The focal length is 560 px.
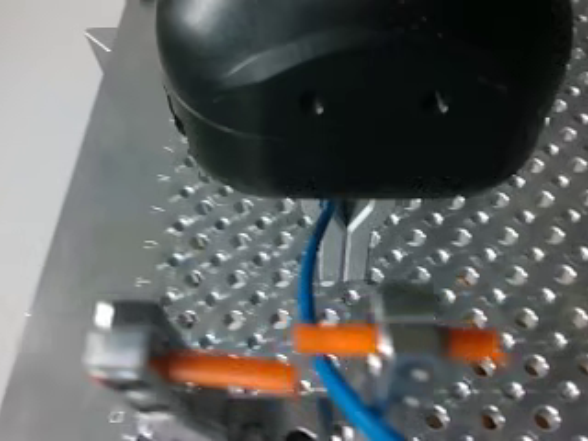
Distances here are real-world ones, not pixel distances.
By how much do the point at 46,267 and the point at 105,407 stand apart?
3.05 inches

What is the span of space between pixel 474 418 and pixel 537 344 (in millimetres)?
40

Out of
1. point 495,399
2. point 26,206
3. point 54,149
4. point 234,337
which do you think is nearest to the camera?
point 495,399

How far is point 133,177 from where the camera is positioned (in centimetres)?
28.9

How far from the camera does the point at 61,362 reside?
23.4 centimetres

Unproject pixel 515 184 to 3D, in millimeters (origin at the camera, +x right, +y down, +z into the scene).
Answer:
(106, -17, 268)

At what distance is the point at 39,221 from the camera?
28.3 cm

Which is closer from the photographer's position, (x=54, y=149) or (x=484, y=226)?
(x=484, y=226)

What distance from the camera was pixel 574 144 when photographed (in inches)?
10.82

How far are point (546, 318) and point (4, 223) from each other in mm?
257

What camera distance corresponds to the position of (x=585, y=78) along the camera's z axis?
305 millimetres

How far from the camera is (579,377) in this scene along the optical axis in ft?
0.691

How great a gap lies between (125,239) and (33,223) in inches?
2.09

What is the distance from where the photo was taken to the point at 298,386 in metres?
0.217

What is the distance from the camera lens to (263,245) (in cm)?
25.8

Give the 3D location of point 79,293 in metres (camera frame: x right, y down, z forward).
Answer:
(-0.096, 0.033, 0.252)

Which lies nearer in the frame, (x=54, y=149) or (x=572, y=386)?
(x=572, y=386)

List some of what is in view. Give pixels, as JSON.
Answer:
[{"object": "orange clip", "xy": [337, 337]}]
